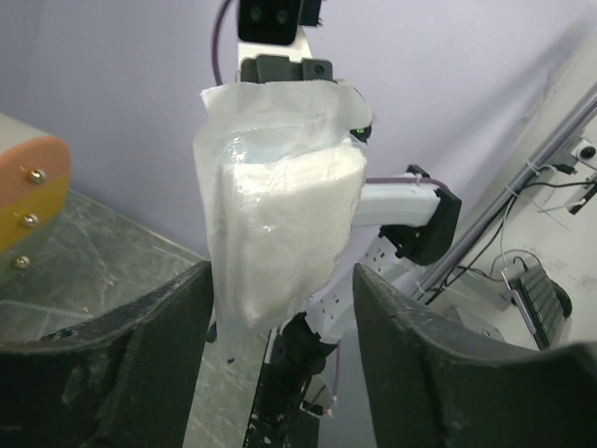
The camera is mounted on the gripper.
[request] Looking from the camera, how much further away is pixel (156, 224) than pixel (89, 326) (mm)? Format: JSON
[reply] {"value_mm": 816}
[request] Looking from the camera, how much further away is pixel (126, 163) than pixel (312, 415) (mm)? Format: JSON
[reply] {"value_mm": 195}
[request] Looking from the camera, how much further away is pixel (110, 93) than pixel (558, 351) (mm)? Format: JSON
[reply] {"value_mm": 740}
[request] distance camera pixel (466, 297)
In mm, please. Format: JSON
[reply] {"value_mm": 907}
[request] Give an estimate of the distance between pixel (110, 93) and pixel (156, 224). In mm, please. Format: JSON
[reply] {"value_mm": 310}
